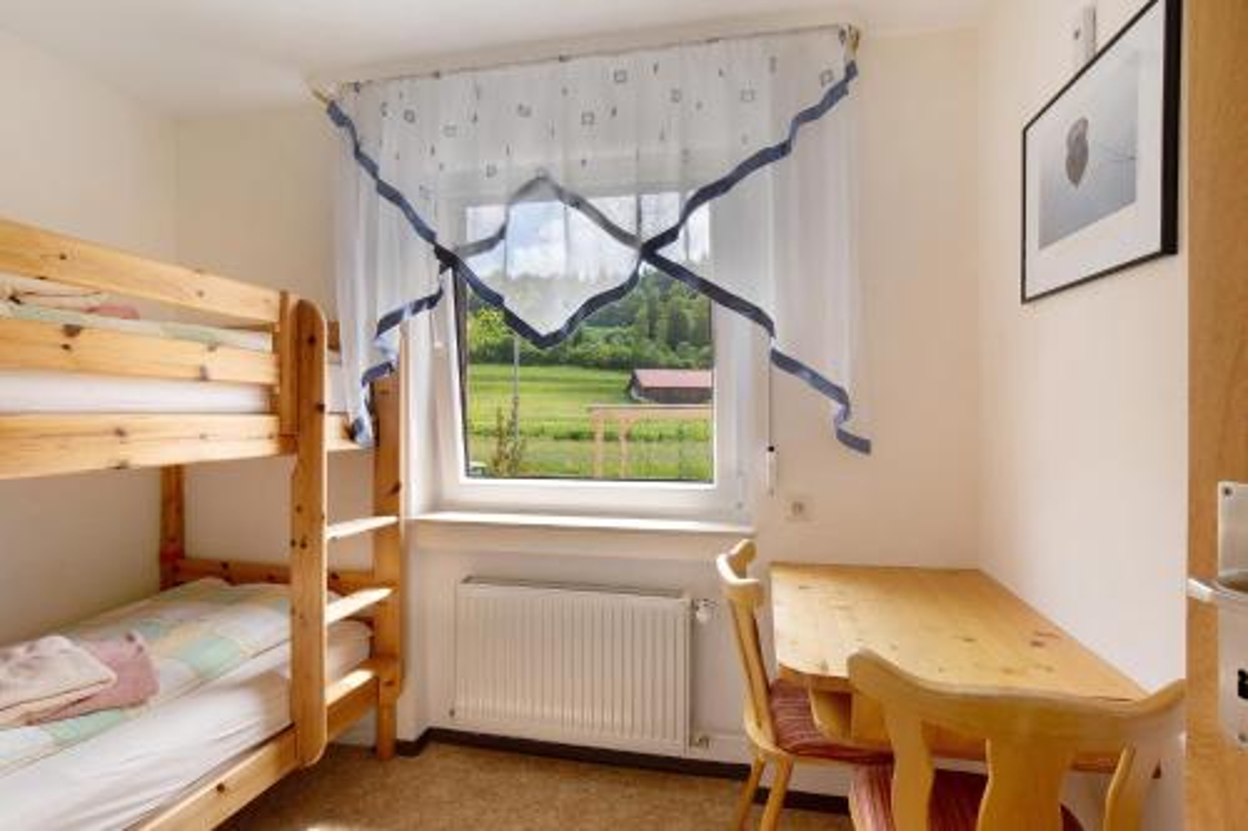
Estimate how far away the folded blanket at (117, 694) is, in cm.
168.3
